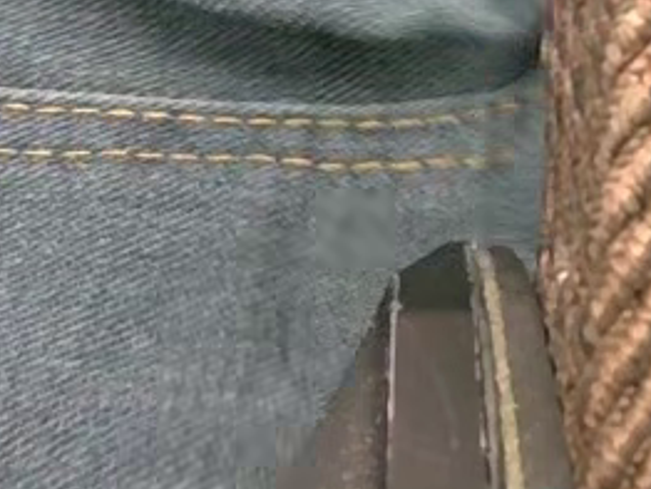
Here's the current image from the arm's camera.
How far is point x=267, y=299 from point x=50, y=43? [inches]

1.5 inches.

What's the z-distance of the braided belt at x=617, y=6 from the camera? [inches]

2.4 inches.

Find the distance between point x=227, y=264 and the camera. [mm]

105 millimeters.

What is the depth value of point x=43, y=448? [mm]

99 millimeters.

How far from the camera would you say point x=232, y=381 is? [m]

0.101 meters.

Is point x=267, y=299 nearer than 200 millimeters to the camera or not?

Yep.

